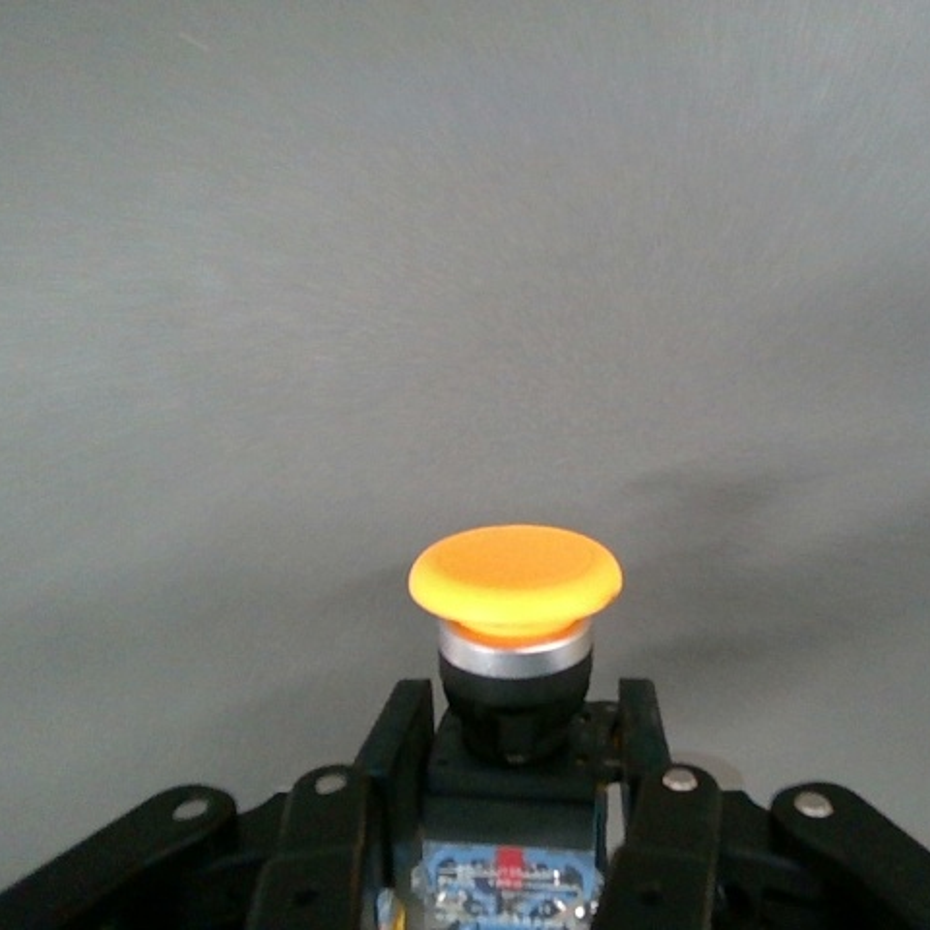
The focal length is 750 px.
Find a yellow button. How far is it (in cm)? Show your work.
Location: (520, 582)
Edge pixels: (409, 585), (620, 585)
Span in the image = 620 - 409 = 211 px
Real span: about 3.7 cm
Depth = focal length * real span / span in the image = 750 * 3.7 / 211 = 13.2 cm
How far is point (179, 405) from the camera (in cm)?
22.2
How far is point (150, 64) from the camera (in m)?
0.20
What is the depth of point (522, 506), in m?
0.22
